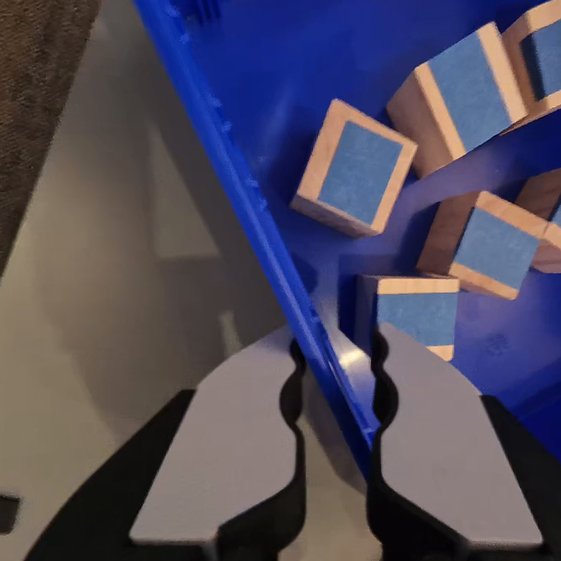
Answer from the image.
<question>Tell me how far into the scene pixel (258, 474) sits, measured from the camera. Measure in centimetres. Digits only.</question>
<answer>6.9</answer>
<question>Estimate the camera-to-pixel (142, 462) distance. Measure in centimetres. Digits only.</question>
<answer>7.5</answer>
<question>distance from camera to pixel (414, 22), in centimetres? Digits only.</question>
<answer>20.2</answer>
